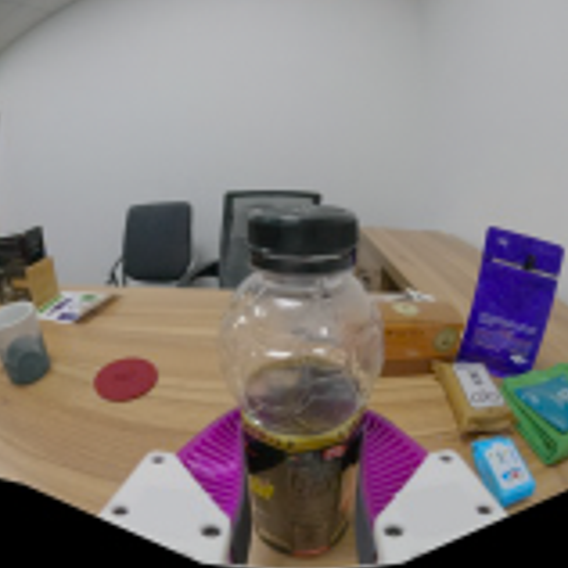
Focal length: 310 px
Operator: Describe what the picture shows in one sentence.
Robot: A gripper with purple fingers holds a clear bottle with a black cap and dark liquid over a wooden table with a red disc, a cup and several packages, with dark office chairs behind.
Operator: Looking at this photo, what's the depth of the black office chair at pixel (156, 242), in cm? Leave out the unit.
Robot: 145.5
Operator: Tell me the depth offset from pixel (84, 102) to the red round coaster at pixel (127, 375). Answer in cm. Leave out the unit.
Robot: -108.3
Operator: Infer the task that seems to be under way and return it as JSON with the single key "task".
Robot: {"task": "gripping a bottle of dark liquid"}
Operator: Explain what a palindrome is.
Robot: A palindrome is a word or phrase that reads the same backwards as forwards, such as "level".
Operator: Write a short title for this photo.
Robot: Tabletop Grasp in an Office
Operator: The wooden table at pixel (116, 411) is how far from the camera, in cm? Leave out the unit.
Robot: 29.9
